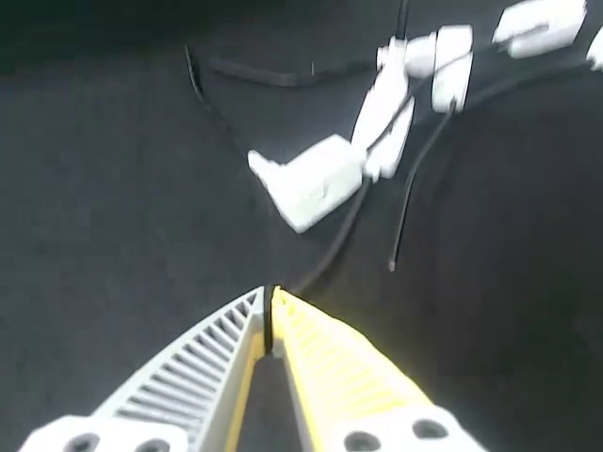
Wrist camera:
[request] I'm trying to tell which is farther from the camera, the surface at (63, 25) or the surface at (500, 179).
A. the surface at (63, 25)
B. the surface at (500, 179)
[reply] A.
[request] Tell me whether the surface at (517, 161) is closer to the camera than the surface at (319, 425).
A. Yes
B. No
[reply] B.
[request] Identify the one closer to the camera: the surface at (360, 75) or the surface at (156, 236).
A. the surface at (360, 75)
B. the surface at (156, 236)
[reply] B.
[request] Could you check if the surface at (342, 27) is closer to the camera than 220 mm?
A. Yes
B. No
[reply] B.
